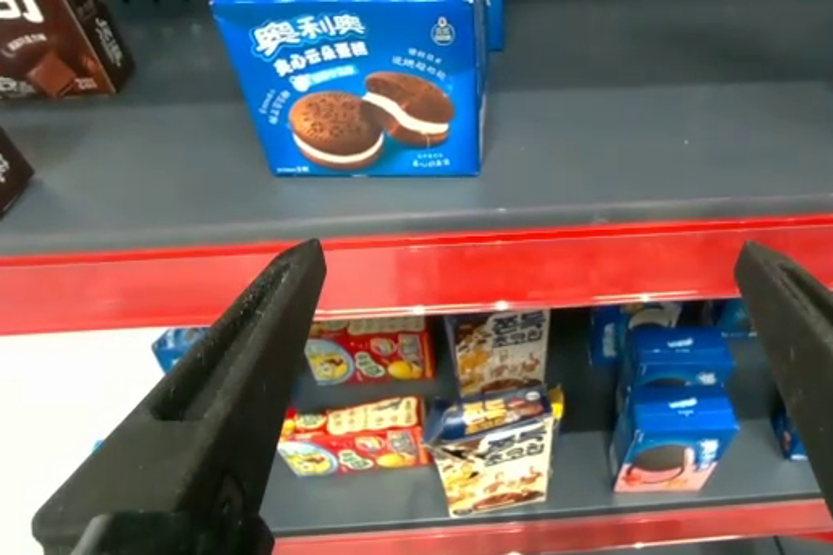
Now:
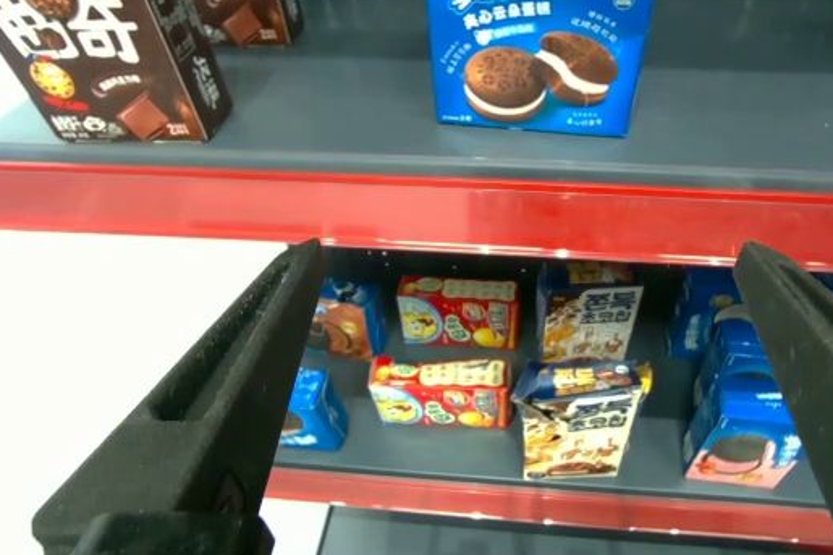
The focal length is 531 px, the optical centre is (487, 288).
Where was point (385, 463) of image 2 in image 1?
[303, 521]
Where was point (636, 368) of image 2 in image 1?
[547, 392]
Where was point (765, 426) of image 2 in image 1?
[680, 434]
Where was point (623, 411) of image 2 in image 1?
[539, 439]
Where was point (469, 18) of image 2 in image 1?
[280, 64]
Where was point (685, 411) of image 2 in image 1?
[608, 422]
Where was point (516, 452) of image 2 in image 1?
[440, 490]
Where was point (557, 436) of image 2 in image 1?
[474, 472]
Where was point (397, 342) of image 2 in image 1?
[309, 386]
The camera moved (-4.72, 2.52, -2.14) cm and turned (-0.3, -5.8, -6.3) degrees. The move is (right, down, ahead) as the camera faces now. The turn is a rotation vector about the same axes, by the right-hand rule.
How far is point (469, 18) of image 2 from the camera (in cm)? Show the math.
Match in image 1: (280, 64)
Lens distortion: small
With the camera's turn undone = (280, 64) rotated by (0.3, 5.8, 6.3) degrees = (364, 50)
Shift in x = 364 - 469 = -105 px
Pixels from centre = 364 - 487 = -123 px
Depth = (focal length × move right - pixels from centre × move ahead) / shift = (531 × (-4.72) - (-123) × (-2.14)) / (-105) = (-2506.32 - 263.22) / (-105) = -2769.54 / (-105) = 26.4 cm
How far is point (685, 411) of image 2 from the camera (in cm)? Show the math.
Match in image 1: (608, 422)
Lens distortion: small
With the camera's turn undone = (608, 422) rotated by (0.3, 5.8, 6.3) degrees = (650, 438)
Shift in x = 650 - 685 = -35 px
Pixels from centre = 650 - 487 = 163 px
Depth = (focal length × move right - pixels from centre × move ahead) / shift = (531 × (-4.72) - 163 × (-2.14)) / (-35) = (-2506.32 - (-348.82)) / (-35) = -2157.5 / (-35) = 61.6 cm
